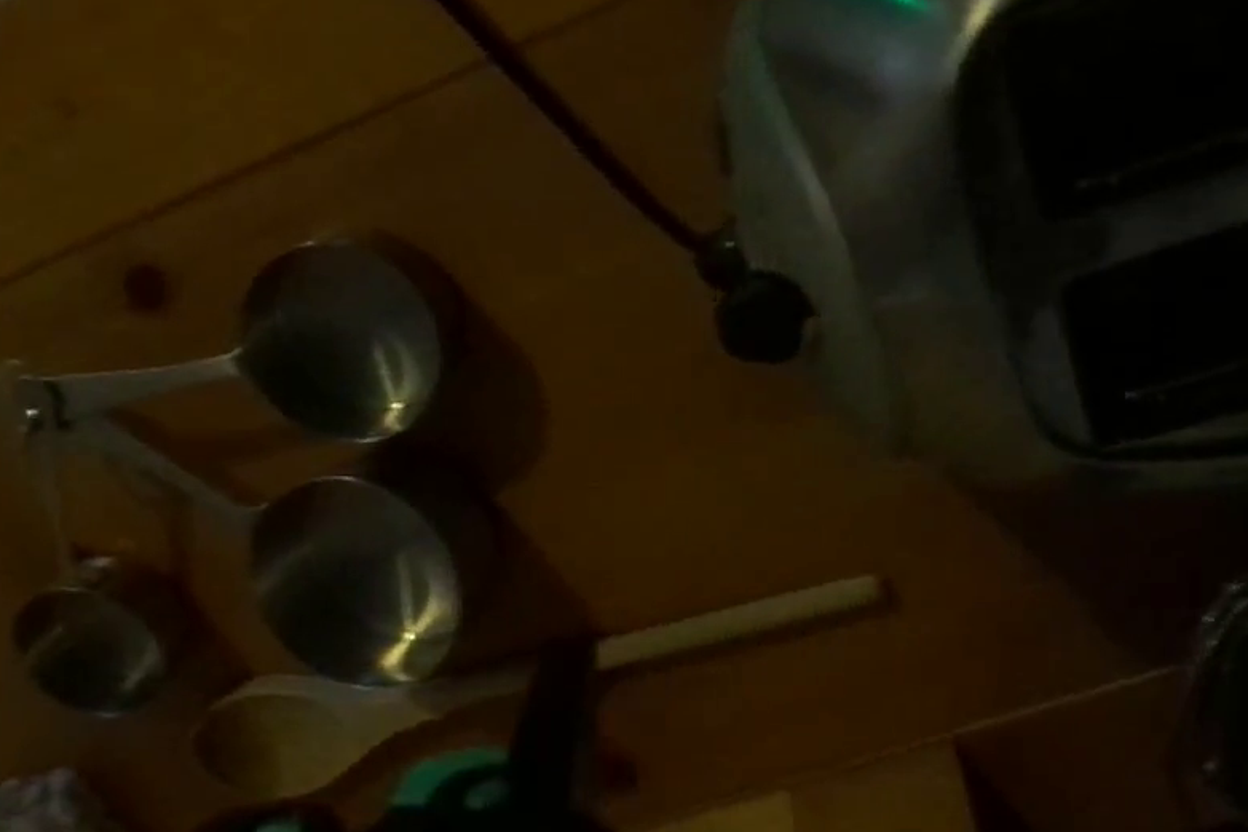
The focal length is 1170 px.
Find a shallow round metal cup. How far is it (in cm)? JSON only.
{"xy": [340, 356], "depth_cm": 41.0}
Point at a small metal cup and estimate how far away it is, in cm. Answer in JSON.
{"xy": [98, 628], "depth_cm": 47.3}
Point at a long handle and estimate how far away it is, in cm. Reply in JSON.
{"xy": [91, 393], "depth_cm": 44.4}
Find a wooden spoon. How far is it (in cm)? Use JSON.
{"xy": [289, 728], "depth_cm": 50.1}
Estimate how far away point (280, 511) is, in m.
0.428
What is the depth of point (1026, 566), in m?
0.458
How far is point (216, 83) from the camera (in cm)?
40.4
